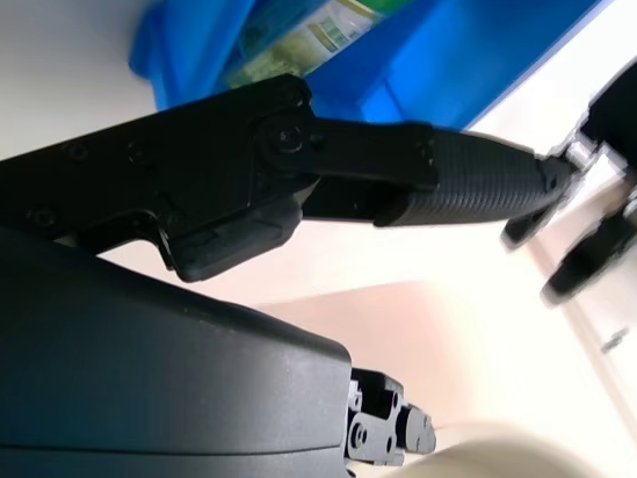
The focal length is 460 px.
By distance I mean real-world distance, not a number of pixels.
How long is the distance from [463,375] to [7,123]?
73.5cm

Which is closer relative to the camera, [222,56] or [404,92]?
[222,56]

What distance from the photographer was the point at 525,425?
0.754 meters

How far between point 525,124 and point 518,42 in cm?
20.4

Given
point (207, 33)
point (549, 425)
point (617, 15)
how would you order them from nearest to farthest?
point (207, 33)
point (617, 15)
point (549, 425)

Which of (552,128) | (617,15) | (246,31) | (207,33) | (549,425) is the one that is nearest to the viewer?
(207,33)

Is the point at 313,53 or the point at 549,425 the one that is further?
the point at 549,425

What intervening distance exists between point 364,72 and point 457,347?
64.1cm

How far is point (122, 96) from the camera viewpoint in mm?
234

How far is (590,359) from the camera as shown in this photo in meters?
0.838

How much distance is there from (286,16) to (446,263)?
0.457 meters

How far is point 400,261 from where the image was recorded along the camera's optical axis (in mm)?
538

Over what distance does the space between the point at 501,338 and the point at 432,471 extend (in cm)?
26.0

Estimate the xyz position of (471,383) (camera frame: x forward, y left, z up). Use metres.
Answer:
(0.766, -0.257, -0.242)

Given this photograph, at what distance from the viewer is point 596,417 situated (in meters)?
0.790

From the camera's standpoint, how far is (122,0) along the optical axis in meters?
0.190

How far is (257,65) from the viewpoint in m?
0.207

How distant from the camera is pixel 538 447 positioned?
650 mm

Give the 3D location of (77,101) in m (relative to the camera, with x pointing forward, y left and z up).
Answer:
(0.226, 0.121, 0.069)

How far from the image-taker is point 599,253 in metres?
0.276

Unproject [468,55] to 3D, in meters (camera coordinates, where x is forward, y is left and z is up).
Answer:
(0.229, -0.076, 0.094)

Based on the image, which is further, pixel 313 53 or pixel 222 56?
pixel 313 53

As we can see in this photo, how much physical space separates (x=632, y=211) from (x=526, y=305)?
2.125ft
